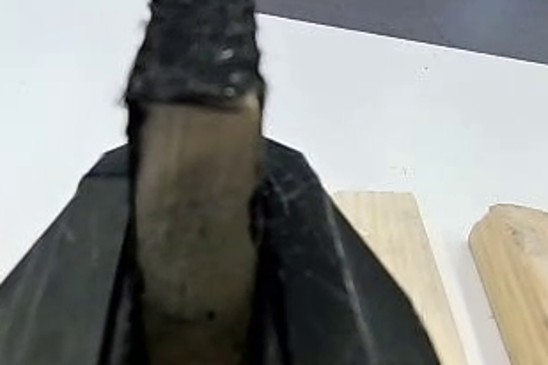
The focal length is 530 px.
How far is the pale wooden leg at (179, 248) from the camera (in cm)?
5.8
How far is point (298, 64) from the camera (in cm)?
36.1
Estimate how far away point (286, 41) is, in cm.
38.9
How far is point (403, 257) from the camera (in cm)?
19.0
